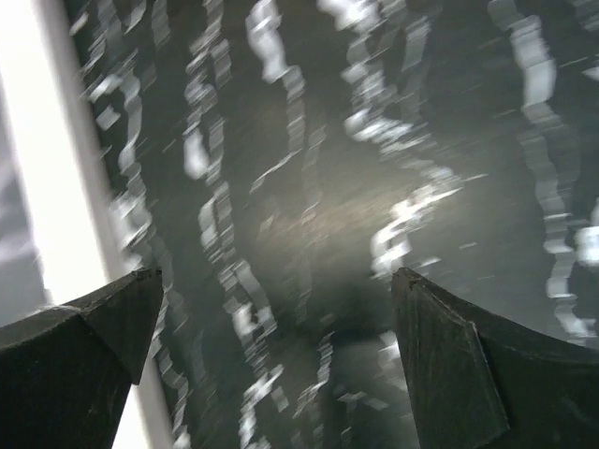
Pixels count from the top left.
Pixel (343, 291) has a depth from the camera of 8.9 inches.
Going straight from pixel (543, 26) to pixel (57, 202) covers 11.8 inches.
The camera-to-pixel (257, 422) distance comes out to 8.9 inches.
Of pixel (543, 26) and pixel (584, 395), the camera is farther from pixel (543, 26).
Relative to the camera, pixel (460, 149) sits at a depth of 8.9 inches.
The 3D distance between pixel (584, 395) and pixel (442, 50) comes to 8.7 inches.
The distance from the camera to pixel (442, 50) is 9.1 inches.
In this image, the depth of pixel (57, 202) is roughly 9.6 inches.
